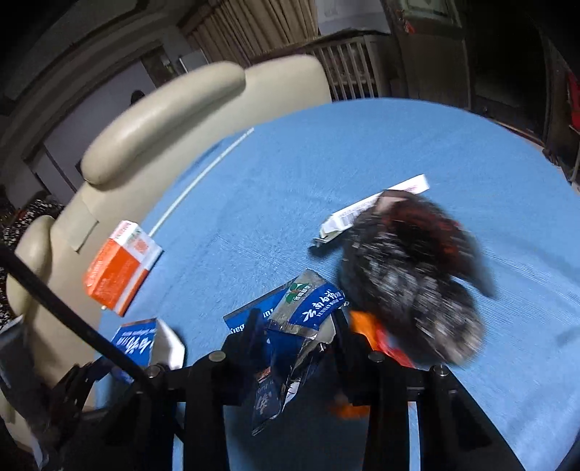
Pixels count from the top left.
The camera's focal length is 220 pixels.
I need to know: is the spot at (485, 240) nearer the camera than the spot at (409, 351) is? No.
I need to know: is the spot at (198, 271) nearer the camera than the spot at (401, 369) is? No.
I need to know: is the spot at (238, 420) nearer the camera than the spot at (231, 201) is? Yes.
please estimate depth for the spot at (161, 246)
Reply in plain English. 33.2 cm, roughly.
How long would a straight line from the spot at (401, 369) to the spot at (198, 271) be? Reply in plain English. It's about 24.9 cm.
